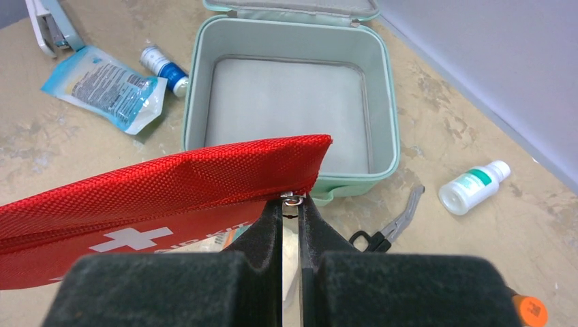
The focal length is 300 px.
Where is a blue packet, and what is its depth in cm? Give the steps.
Pixel: (93, 81)
Endpoints: (95, 112), (120, 62)
Size in pixels = √((120 - 95)² + (112 - 62)²) = 56 px
True size ≈ 8.1 cm
Distance from the camera = focal length × true size / size in pixels = 300 × 8.1 / 56 = 43.4 cm
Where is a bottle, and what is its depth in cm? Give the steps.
Pixel: (470, 189)
Endpoints: (444, 205), (508, 166)
Size in pixels = √((508 - 444)² + (205 - 166)²) = 75 px
True size ≈ 10.6 cm
Distance from the camera = focal length × true size / size in pixels = 300 × 10.6 / 75 = 42.4 cm
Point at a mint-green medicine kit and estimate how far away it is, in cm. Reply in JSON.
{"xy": [292, 69], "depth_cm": 46.2}
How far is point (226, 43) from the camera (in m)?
0.426
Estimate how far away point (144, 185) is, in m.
0.102
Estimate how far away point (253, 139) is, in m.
0.429
